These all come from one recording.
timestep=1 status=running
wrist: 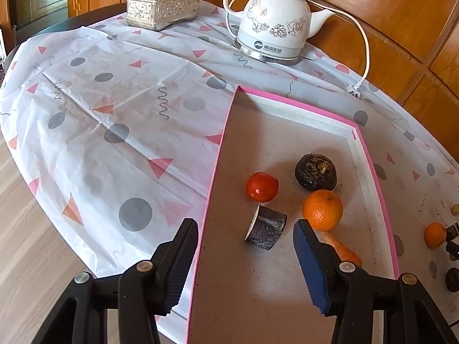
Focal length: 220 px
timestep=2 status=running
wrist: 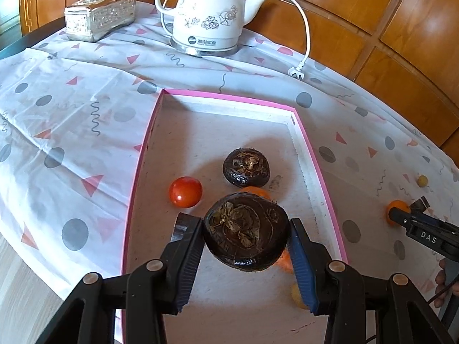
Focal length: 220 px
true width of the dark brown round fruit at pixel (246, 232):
1.7 inches
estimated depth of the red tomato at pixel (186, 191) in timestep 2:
7.4 inches
